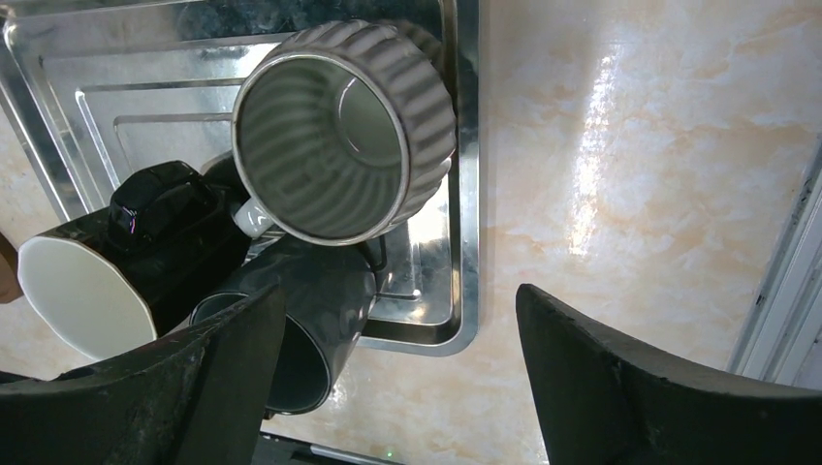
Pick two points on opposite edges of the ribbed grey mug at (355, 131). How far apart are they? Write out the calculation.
Physical size ≈ 10.1 cm
Opposite edges: (232, 137), (454, 128)
Size in the image = sqrt((454 - 232)^2 + (137 - 128)^2) = 222 px
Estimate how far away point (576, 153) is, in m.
0.23
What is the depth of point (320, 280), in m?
0.25
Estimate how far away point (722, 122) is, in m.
0.20
